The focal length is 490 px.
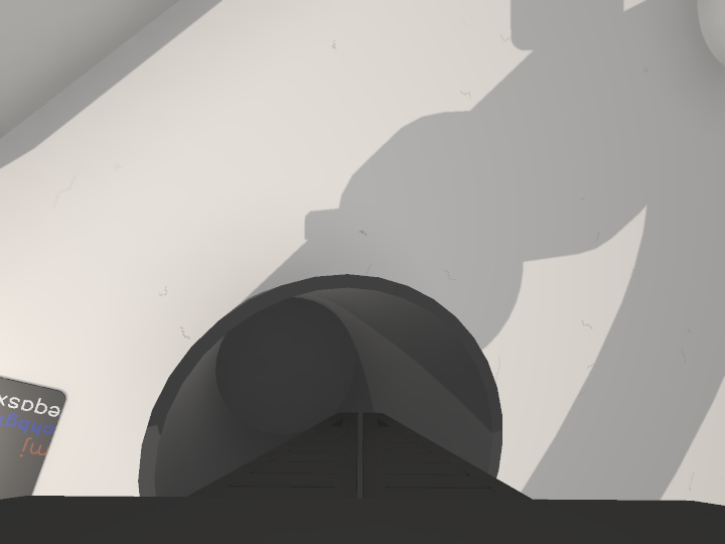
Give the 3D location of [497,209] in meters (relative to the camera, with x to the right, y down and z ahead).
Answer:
(0.058, -0.027, 0.209)

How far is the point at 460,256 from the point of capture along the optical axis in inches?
8.11

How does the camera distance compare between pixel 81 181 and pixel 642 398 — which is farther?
pixel 642 398

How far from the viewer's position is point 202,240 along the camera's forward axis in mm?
175

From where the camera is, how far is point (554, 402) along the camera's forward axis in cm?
22.7

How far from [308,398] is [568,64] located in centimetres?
18.0

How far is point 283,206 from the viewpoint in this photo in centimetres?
18.2

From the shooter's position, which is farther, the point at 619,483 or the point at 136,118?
the point at 619,483

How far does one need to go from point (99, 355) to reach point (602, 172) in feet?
0.728

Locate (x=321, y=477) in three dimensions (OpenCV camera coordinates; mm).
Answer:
(-7, 34, 80)

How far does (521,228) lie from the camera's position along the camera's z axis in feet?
0.701

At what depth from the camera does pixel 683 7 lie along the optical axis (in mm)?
230

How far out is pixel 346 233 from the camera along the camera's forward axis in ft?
0.625

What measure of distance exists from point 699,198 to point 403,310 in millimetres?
202

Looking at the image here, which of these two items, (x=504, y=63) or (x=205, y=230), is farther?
(x=504, y=63)

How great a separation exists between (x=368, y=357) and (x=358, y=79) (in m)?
0.106

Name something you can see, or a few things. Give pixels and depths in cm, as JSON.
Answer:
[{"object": "cup", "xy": [319, 379], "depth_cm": 18.8}]

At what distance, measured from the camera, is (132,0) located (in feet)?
0.468
